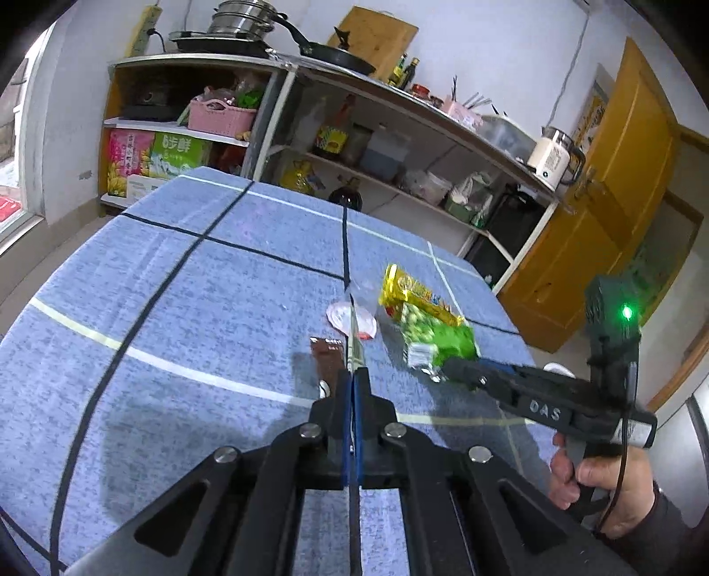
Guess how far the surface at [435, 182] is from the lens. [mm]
About 1018 millimetres

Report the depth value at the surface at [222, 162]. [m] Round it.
About 0.82 metres

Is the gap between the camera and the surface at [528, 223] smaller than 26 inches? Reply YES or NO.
NO

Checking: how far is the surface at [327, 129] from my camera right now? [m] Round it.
About 0.89 metres

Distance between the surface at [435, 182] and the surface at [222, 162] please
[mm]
About 848 millimetres

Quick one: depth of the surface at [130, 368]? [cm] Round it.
About 12 centimetres

